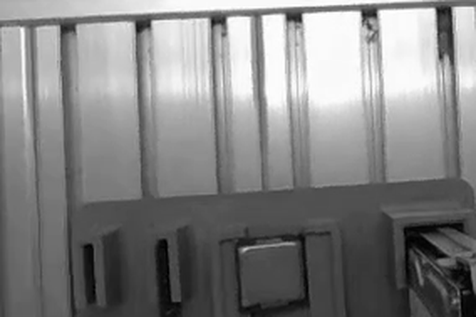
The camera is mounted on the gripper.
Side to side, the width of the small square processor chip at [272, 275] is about 1.3 inches.
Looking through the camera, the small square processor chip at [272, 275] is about 13.1 inches away.
